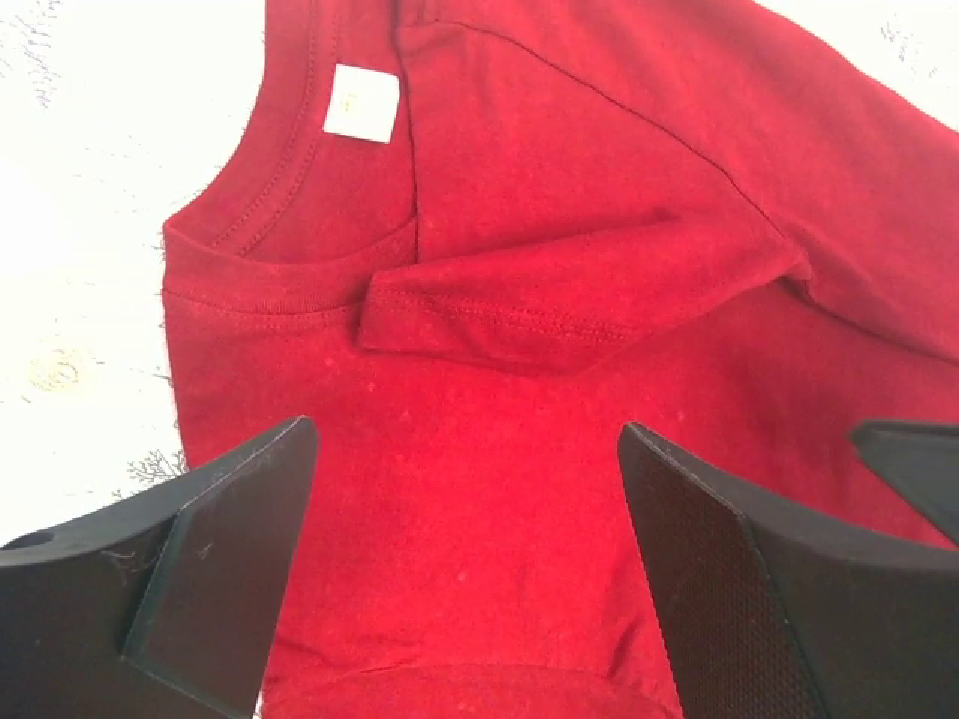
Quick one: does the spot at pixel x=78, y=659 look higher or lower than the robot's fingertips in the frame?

Lower.

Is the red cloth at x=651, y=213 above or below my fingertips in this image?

Above.

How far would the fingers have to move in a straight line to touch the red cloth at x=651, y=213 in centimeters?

~16.9 cm.

